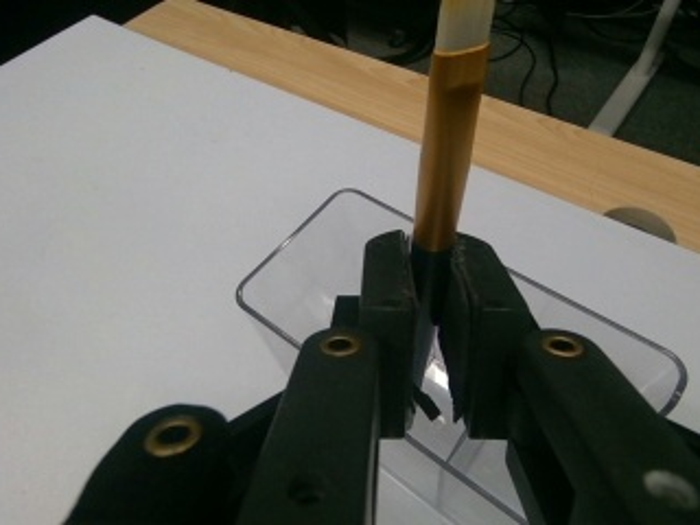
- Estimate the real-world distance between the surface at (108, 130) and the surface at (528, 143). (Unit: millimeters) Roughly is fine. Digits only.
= 331
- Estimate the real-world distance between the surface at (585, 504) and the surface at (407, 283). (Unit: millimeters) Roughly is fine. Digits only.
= 45
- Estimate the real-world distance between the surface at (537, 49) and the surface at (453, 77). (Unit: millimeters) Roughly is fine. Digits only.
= 1749
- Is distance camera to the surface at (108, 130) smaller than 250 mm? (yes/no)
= no
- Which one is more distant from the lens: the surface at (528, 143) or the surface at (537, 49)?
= surface at (537, 49)
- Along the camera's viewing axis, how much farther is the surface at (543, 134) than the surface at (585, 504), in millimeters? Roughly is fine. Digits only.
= 311
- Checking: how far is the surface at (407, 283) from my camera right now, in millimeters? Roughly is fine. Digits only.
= 86
